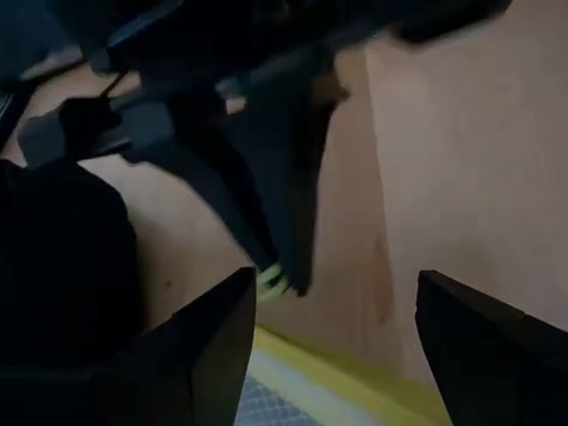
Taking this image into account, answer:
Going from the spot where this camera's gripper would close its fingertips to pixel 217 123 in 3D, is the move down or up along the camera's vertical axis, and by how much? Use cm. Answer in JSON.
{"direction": "up", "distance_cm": 5.3}

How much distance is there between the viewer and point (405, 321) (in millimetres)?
180

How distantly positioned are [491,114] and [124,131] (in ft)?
0.632

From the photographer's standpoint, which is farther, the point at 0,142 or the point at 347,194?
the point at 0,142

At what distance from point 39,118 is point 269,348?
13.2 cm

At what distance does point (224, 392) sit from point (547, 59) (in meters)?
0.250

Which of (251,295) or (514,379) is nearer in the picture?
(514,379)

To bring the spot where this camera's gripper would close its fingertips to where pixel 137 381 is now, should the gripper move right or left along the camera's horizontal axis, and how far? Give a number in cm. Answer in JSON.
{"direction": "left", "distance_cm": 2.9}

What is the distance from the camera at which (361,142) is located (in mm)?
246

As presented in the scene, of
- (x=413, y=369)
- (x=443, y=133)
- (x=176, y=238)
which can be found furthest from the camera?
(x=176, y=238)

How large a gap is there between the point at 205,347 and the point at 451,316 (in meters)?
0.051

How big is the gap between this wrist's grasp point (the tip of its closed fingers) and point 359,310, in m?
0.092

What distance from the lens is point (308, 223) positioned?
0.506 ft

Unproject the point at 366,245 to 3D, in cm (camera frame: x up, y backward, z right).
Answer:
(-1.8, -20.8, 4.5)

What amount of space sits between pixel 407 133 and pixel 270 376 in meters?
0.161

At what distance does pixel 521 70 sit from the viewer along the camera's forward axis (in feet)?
0.725

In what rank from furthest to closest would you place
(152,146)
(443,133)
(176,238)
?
(176,238) → (443,133) → (152,146)

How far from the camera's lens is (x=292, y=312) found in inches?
8.19

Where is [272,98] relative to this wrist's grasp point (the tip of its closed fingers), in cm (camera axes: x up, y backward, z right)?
(5.7, -1.5, -1.6)

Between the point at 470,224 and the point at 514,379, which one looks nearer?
the point at 514,379

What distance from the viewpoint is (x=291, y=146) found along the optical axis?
132mm

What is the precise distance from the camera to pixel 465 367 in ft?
0.246

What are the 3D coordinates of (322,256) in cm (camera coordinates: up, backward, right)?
(-2.5, -21.8, 2.2)

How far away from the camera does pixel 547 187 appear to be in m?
0.182

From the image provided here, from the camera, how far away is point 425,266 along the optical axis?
189mm

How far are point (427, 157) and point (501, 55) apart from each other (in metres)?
0.085

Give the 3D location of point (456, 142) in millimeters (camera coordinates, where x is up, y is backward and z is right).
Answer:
(40, -215, 98)
